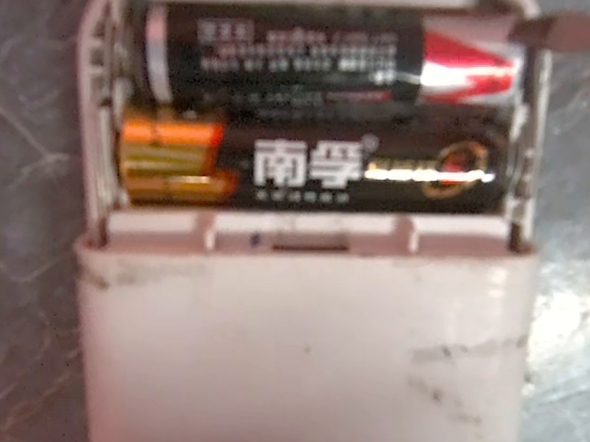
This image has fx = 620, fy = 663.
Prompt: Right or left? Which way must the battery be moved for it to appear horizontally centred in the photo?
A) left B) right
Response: A

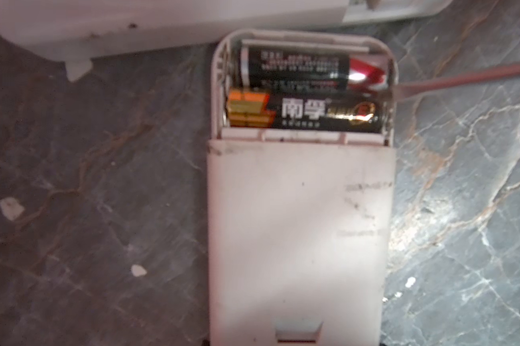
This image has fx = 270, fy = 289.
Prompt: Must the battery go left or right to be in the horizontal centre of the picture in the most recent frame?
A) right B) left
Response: B

